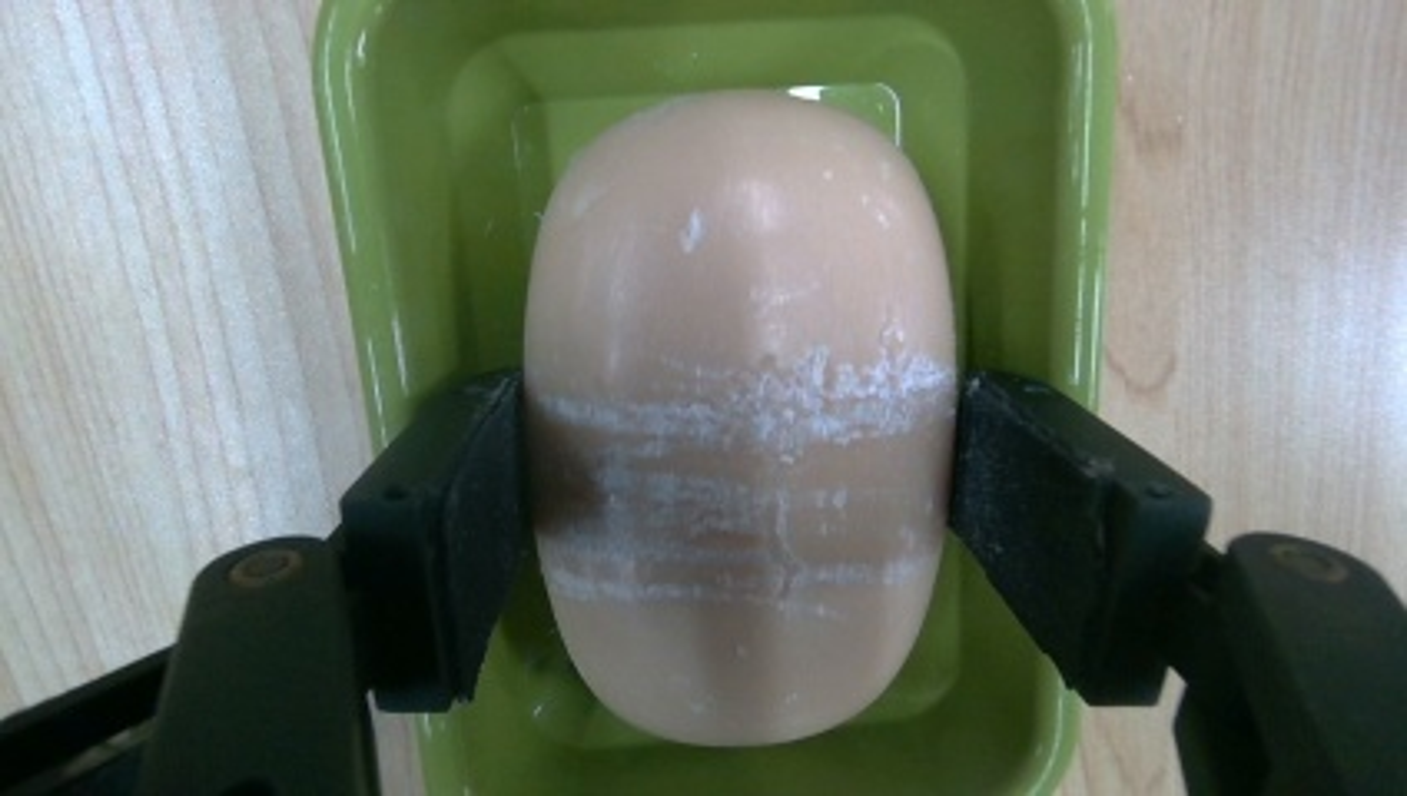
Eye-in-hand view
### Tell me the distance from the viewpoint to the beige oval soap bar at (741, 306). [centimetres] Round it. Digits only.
7

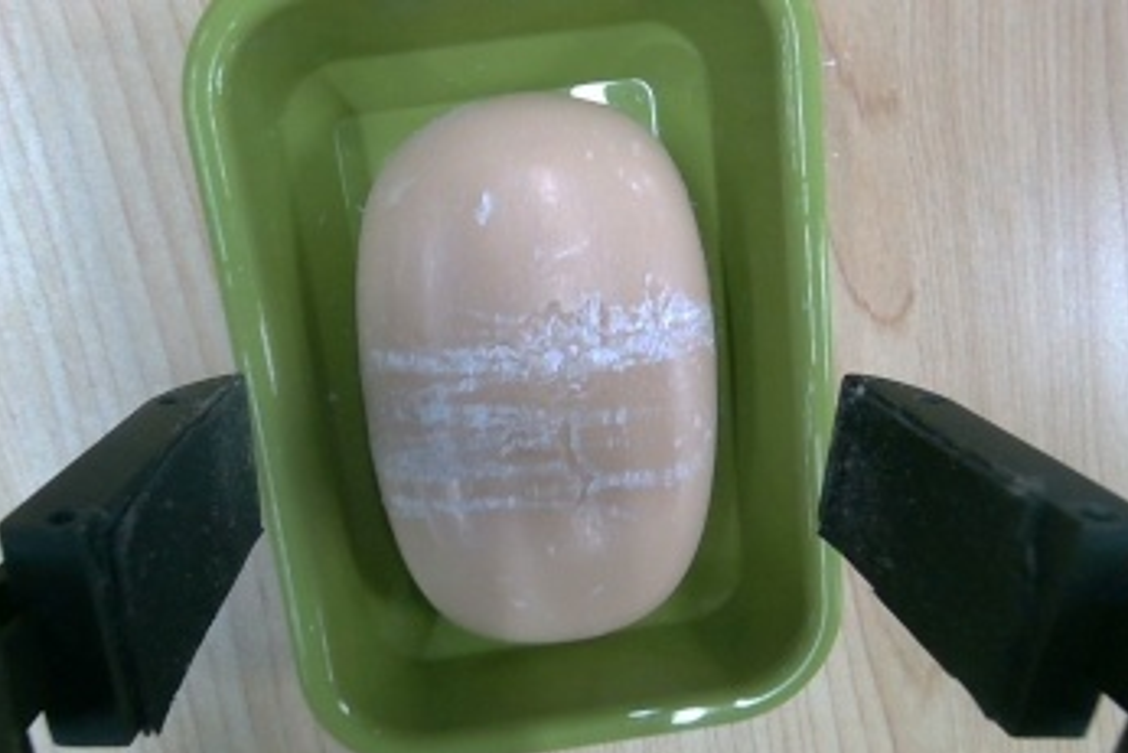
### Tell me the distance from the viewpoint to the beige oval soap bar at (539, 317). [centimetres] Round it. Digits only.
10

